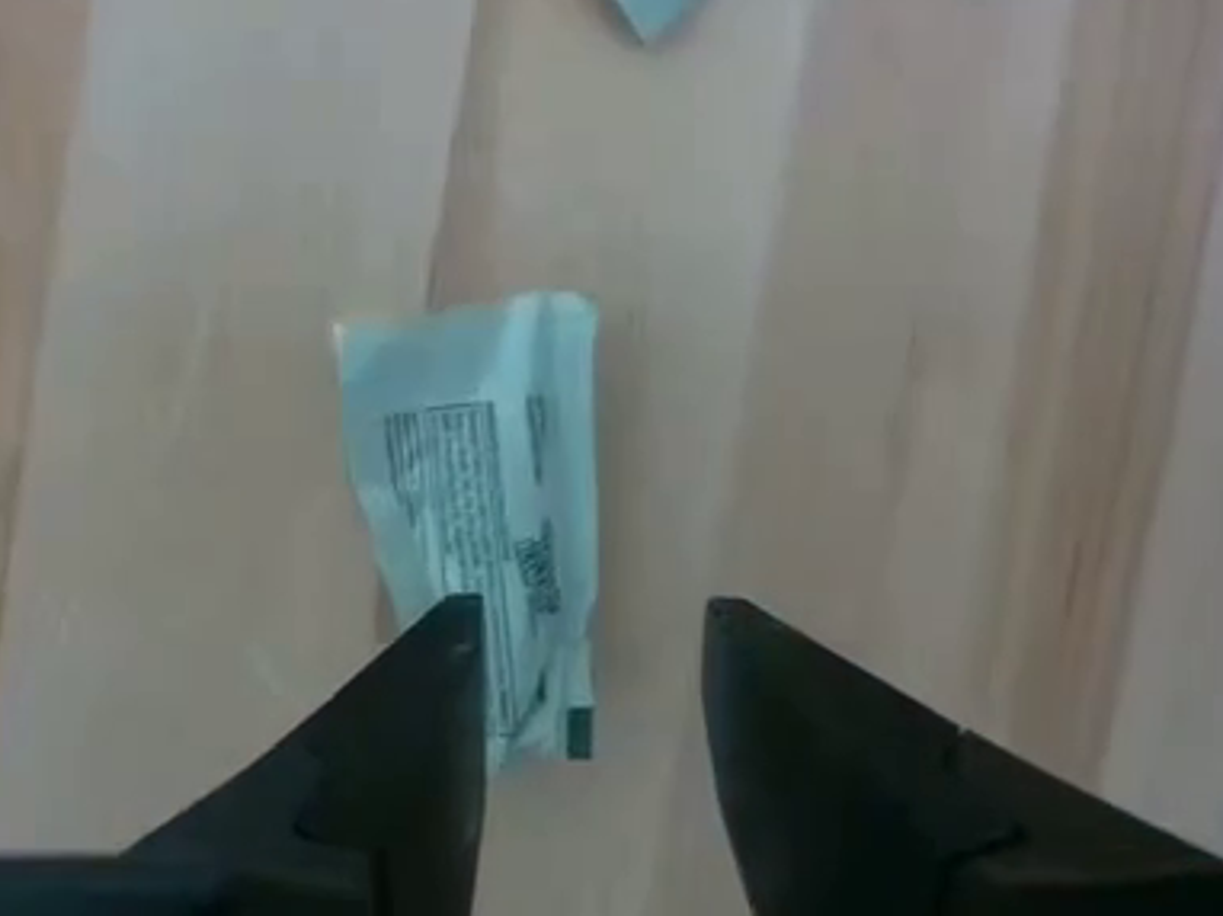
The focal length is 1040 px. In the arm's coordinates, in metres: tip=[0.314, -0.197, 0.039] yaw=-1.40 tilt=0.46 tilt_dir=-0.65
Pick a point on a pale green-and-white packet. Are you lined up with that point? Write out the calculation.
Pale green-and-white packet: pixel (472, 376)
Where the gripper would land: (519, 602)
Offset right in the image ≈ -0.006 m
Offset up in the image ≈ 0.028 m
Image right, in the arm's axes = (cos(yaw), sin(yaw)) = (cos(-1.40), sin(-1.40)) = (0.170, -0.985)
Image up, in the arm's axes = (-sin(yaw), cos(yaw)) = (0.985, 0.170)
Move = offset right · image right + offset up · image up = -0.006 · (0.170, -0.985) + 0.028 · (0.985, 0.170) = (0.027, 0.011) m
New position = tip + move = (0.314, -0.197) + (0.027, 0.011) = (0.341, -0.186) m
Length of the move = √(0.027² + 0.011²) = 0.029 m
Lined up (within 0.02 m)? 0.029 ≥ 0.02, so no
